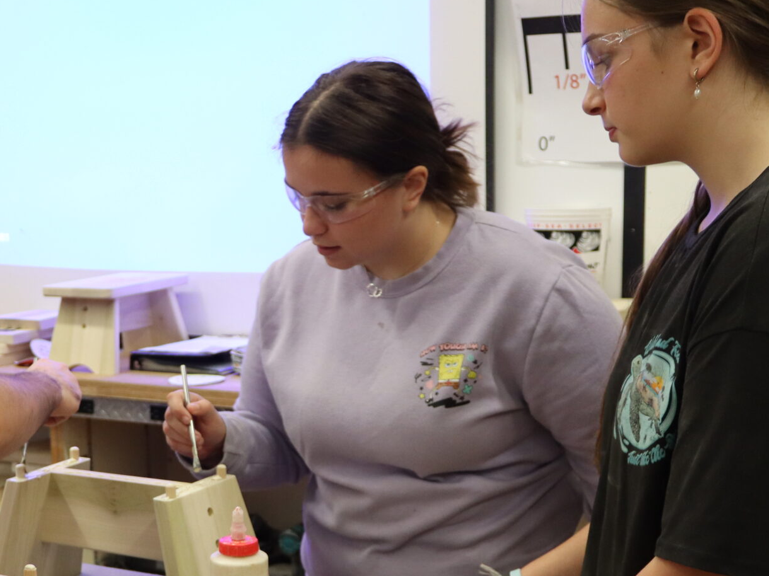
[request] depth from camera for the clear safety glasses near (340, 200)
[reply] 2.283 meters
